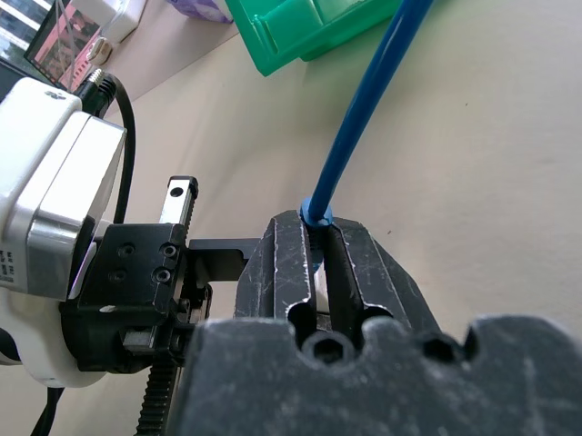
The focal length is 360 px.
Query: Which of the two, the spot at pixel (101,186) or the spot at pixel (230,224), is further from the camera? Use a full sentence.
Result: Comparing the spot at pixel (230,224) and the spot at pixel (101,186), the more distant object is the spot at pixel (230,224).
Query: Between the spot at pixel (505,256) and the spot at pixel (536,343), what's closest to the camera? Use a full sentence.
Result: Depth-wise, of the spot at pixel (505,256) and the spot at pixel (536,343), the nearer is the spot at pixel (536,343).
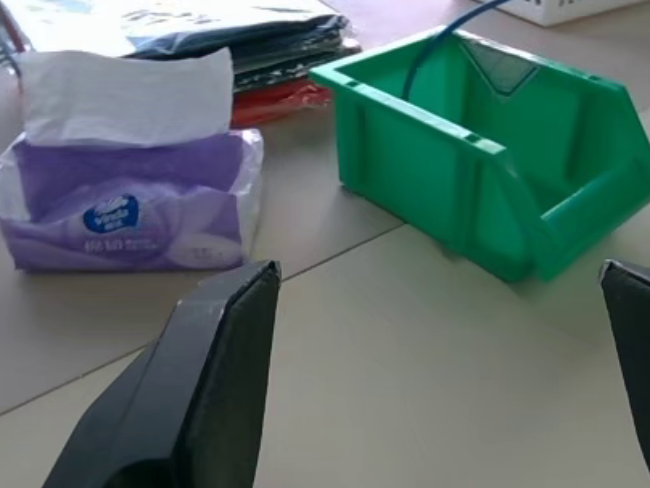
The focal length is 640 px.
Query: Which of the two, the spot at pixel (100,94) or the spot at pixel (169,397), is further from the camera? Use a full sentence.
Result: Comparing the spot at pixel (169,397) and the spot at pixel (100,94), the more distant object is the spot at pixel (100,94).
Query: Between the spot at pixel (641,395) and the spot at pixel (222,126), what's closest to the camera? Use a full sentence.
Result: Depth-wise, of the spot at pixel (641,395) and the spot at pixel (222,126), the nearer is the spot at pixel (641,395).
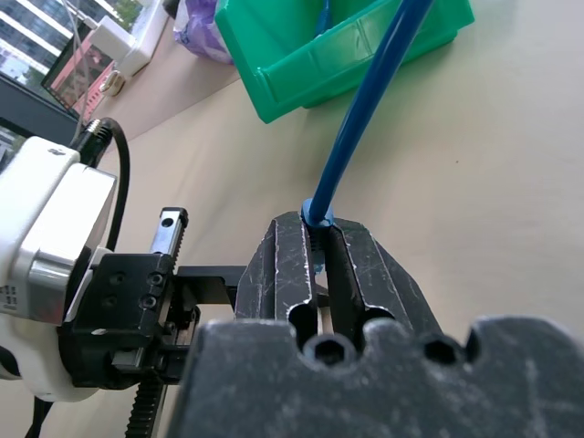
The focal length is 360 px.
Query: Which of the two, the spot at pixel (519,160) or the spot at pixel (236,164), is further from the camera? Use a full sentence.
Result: Comparing the spot at pixel (236,164) and the spot at pixel (519,160), the more distant object is the spot at pixel (236,164).
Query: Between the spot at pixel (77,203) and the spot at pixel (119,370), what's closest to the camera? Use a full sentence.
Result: Depth-wise, of the spot at pixel (77,203) and the spot at pixel (119,370), the nearer is the spot at pixel (77,203).
